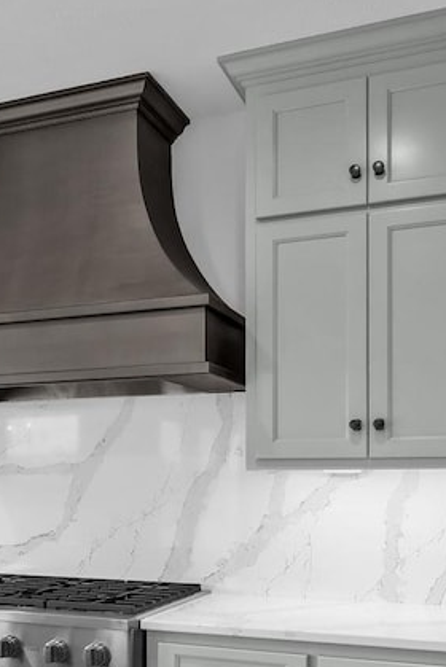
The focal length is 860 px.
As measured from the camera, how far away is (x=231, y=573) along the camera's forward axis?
3.11 m

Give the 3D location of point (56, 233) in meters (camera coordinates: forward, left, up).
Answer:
(3.08, 0.59, 0.34)

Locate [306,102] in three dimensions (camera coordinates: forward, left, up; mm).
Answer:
(2947, -260, 721)

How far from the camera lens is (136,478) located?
3.29m

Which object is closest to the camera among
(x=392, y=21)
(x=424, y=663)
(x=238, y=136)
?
(x=424, y=663)

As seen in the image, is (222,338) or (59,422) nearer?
(222,338)

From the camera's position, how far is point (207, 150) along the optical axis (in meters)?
3.39

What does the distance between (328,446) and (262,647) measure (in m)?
0.68

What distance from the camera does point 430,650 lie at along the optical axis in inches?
88.5

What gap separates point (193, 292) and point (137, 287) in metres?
0.22

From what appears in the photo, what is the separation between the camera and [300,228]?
2.87 meters

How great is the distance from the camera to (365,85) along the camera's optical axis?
290 cm

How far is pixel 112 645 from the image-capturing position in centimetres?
248

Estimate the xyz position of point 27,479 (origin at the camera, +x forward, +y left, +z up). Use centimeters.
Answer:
(343, 80, -60)

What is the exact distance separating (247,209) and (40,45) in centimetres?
83

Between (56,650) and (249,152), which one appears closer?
(56,650)

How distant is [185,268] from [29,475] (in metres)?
1.13

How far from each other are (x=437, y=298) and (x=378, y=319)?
18 centimetres

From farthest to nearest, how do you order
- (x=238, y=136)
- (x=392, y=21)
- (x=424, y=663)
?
1. (x=238, y=136)
2. (x=392, y=21)
3. (x=424, y=663)

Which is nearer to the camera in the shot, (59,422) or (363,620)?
(363,620)

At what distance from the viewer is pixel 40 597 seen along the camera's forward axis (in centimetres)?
272

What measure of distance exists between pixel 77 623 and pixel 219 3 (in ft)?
6.16

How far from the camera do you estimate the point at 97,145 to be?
3.15 m
